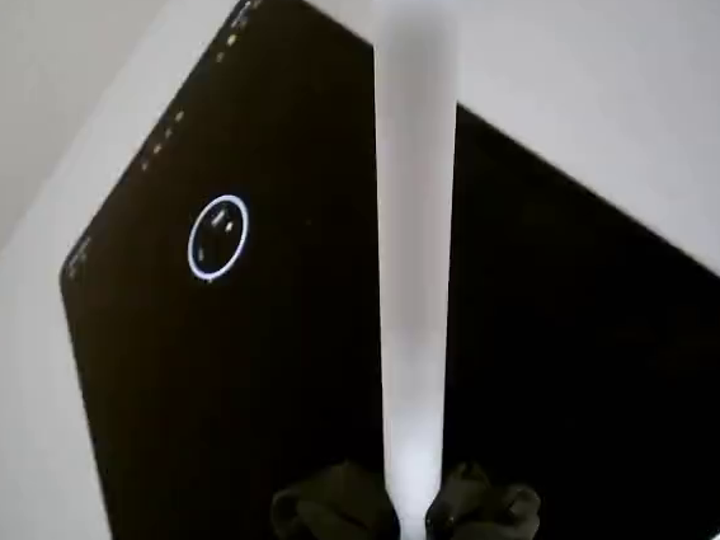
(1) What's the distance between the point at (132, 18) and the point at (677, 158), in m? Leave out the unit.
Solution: 0.400
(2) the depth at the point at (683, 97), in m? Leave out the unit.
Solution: 0.126
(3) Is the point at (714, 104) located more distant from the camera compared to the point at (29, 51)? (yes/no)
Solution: No
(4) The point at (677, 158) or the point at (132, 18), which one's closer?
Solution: point at (677, 158)
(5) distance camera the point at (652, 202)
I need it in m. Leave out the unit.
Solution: 0.121
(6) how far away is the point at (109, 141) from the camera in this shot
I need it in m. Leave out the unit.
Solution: 0.351
